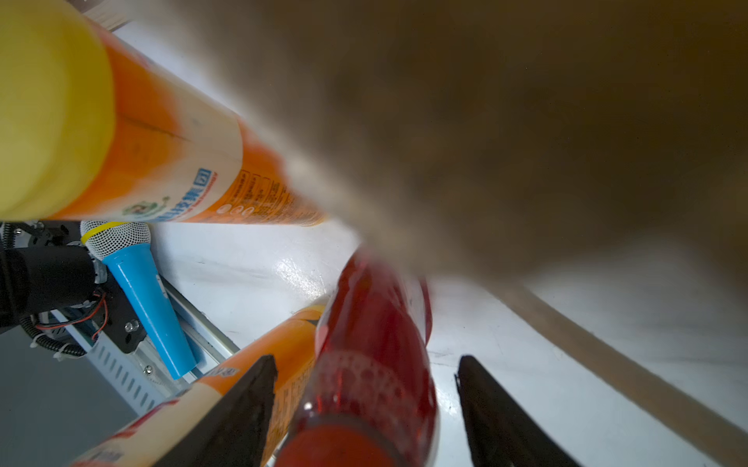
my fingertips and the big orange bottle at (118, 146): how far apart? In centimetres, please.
approx. 9.8 cm

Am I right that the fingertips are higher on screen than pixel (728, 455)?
yes

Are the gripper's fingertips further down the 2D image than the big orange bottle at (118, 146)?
yes

